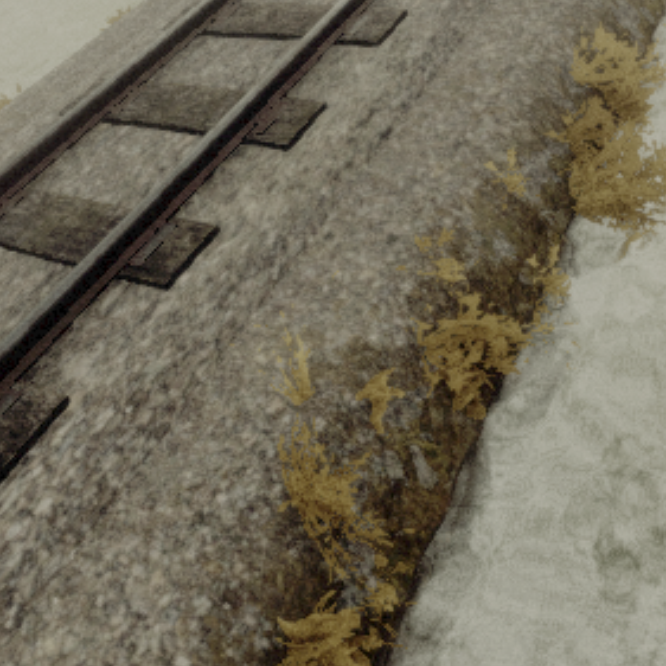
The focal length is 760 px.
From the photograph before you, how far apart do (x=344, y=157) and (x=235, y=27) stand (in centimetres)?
246

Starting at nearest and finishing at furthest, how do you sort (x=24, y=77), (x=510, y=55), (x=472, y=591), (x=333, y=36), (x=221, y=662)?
(x=221, y=662) → (x=472, y=591) → (x=510, y=55) → (x=333, y=36) → (x=24, y=77)

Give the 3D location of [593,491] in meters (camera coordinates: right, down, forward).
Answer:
(1.49, 0.88, 4.27)

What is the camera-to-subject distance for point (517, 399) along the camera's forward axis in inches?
182

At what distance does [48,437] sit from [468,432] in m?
2.29

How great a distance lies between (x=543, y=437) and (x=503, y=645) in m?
1.20

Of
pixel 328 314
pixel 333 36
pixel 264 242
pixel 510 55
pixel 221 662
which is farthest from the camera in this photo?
pixel 333 36

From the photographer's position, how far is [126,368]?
4599 millimetres

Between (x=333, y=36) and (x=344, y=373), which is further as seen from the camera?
(x=333, y=36)

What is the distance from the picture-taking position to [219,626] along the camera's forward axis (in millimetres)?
3697

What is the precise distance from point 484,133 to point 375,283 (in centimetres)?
154

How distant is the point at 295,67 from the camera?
6.05 metres

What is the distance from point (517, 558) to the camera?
417cm

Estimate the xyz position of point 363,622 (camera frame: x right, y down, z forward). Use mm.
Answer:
(180, 1362, 3880)

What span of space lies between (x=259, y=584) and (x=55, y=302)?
214 cm

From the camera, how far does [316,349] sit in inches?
175

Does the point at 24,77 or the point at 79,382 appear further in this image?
the point at 24,77

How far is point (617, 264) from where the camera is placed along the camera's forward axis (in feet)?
17.2

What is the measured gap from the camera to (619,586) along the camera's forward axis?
3918 mm

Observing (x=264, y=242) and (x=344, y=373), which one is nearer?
(x=344, y=373)

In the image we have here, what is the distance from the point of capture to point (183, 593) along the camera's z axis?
3.77 metres

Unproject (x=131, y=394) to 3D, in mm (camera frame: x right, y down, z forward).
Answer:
(-1087, 308, 4491)

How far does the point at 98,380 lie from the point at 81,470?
54 cm
